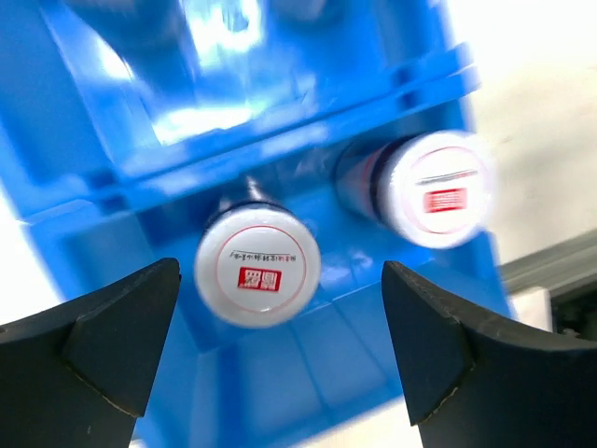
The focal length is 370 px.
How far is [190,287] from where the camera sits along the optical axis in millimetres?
278

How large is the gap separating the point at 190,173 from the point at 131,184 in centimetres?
2.6

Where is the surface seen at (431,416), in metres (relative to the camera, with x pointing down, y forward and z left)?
(0.050, 0.095, -0.037)

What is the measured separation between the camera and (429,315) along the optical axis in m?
0.096

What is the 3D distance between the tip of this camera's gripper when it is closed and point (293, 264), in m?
0.039

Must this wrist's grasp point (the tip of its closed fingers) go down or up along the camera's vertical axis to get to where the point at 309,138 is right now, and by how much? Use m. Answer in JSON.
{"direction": "up", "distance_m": 0.057}

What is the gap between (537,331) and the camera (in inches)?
3.05

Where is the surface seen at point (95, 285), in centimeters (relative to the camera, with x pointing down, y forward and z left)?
(2.7, 17.2, 9.3)

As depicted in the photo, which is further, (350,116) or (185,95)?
(185,95)

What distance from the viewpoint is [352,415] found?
0.643 ft

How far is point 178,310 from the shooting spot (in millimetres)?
275

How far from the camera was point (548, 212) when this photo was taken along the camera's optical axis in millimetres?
334

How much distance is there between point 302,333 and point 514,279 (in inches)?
8.36

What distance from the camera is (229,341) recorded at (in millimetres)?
292

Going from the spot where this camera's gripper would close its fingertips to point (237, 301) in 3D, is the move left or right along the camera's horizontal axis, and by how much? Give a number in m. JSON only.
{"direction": "left", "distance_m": 0.022}

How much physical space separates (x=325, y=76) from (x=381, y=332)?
0.187 meters

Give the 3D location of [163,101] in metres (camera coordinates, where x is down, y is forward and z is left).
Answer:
(-0.087, 0.252, 0.088)

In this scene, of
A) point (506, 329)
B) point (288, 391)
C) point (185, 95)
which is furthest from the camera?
point (185, 95)

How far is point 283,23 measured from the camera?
0.845 feet

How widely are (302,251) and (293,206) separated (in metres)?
0.098

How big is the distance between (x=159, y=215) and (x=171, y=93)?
0.279 ft

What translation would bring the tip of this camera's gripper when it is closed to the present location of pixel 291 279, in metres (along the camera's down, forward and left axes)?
(0.010, 0.039, -0.005)

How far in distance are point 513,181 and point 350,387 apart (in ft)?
0.774

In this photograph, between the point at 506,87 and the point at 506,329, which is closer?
the point at 506,329

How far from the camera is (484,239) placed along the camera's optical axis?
26.2 centimetres

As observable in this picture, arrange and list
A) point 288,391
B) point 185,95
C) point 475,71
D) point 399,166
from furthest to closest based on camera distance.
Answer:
1. point 475,71
2. point 185,95
3. point 288,391
4. point 399,166

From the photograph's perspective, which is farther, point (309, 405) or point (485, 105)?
point (485, 105)
